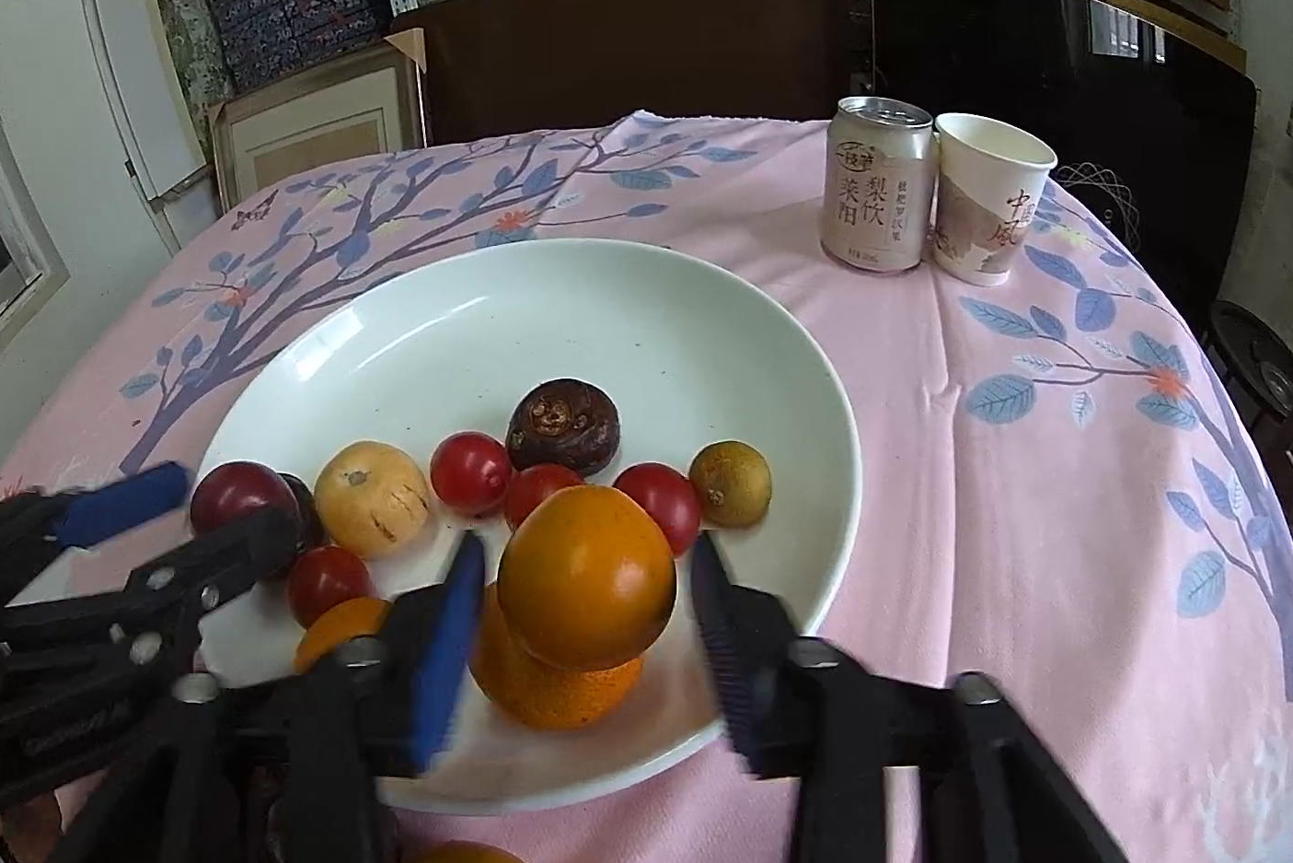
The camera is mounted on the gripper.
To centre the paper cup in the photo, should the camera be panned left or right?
right

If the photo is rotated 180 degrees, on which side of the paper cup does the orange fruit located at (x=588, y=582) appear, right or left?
right

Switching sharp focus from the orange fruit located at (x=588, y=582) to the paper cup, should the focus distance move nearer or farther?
farther

